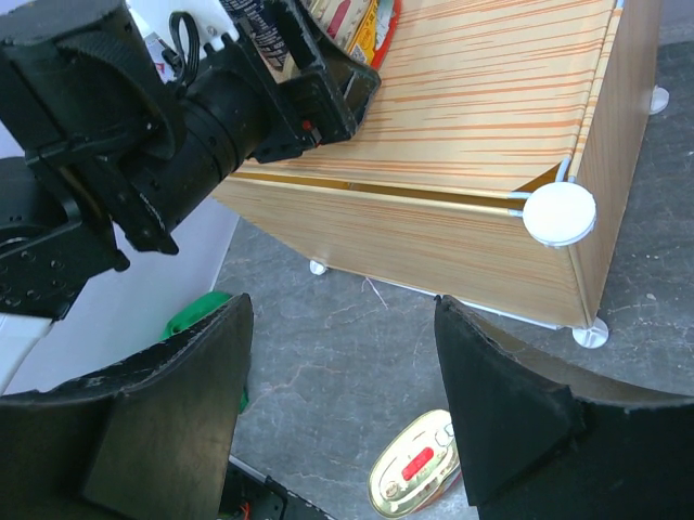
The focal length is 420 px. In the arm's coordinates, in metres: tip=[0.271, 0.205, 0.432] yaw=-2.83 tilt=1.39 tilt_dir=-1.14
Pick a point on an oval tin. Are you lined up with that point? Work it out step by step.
Oval tin: at (415, 470)
Spot straight below the gripper: (548, 419)
Gap right in the picture ≈ -0.147 m
Gap up in the picture ≈ -0.049 m
Picture right, in the arm's axes = (cos(yaw), sin(yaw)) = (cos(-2.83), sin(-2.83)) = (-0.952, -0.307)
Picture up, in the arm's axes = (-sin(yaw), cos(yaw)) = (0.307, -0.952)
Move = gap right · picture right + gap up · picture up = -0.147 · (-0.952, -0.307) + (-0.049) · (0.307, -0.952) = (0.125, 0.092) m
Goal = tip + move = (0.271, 0.205) + (0.125, 0.092) = (0.396, 0.297) m
Distance to move = √(0.125² + 0.092²) = 0.155 m
Lined up (within 0.02 m)? 0.155 ≥ 0.02, so no
